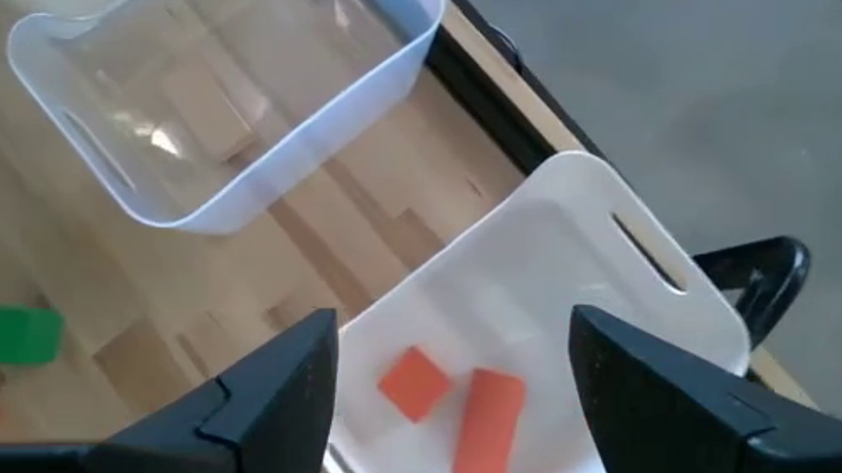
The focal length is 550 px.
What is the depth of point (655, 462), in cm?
7.6
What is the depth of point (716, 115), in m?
1.301
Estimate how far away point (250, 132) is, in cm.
33.4
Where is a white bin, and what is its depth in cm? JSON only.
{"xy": [544, 258], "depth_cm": 34.1}
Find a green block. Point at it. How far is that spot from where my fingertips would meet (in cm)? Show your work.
Where the fingertips would meet: at (459, 328), depth: about 10.9 cm
Green block: at (17, 332), depth: about 29.3 cm
Forward = object depth - fingertip depth = 29.3 - 10.9 = 18.4 cm
Right of the fingertips: about -22.1 cm
Down from the fingertips: about 3.4 cm
Total distance = sqrt(forward^2 + right^2 + down^2) = sqrt(18.4^2 + (-22.1)^2 + 3.4^2) = 29.0 cm
